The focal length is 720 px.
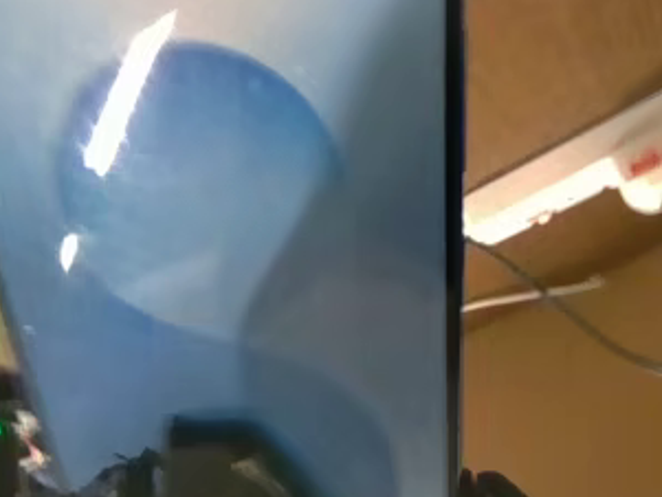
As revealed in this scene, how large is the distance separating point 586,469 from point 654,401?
0.106m

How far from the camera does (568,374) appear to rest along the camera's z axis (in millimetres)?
831

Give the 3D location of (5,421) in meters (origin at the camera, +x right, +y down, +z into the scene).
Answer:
(-0.241, 0.128, 0.522)

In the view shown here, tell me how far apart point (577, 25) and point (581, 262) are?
0.465 metres

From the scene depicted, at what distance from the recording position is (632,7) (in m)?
0.357

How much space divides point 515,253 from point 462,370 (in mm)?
270

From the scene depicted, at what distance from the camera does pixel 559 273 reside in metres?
0.789

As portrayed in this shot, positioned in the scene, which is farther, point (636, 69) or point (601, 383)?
point (601, 383)

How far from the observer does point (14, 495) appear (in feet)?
1.642

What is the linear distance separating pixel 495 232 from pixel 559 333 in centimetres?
37.7

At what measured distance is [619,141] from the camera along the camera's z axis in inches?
18.19

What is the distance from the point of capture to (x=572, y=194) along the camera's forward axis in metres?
0.497

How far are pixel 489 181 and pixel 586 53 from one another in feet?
0.431

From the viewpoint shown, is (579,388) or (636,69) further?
(579,388)

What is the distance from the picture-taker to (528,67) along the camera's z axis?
37.7 cm

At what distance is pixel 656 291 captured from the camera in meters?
0.812

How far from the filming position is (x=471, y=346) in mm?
896

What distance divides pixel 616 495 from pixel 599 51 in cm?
56.5

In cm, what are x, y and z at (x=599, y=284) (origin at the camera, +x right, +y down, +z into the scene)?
(31.4, 4.2, 84.1)

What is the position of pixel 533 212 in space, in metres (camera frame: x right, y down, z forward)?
(0.142, -0.026, 0.504)
